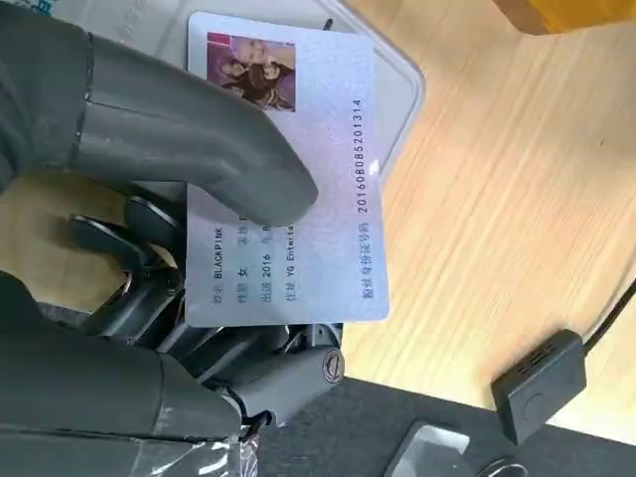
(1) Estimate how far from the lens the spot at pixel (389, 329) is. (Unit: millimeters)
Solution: 233 mm.
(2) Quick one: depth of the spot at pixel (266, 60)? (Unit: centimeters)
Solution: 13.8 cm.
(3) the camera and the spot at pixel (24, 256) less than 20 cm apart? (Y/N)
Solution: Y.
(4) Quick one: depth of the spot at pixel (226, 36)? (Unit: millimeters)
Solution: 137 mm.
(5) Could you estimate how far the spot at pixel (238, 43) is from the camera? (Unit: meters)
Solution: 0.137 m.
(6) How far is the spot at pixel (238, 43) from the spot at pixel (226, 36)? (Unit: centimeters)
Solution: 0.4 cm.
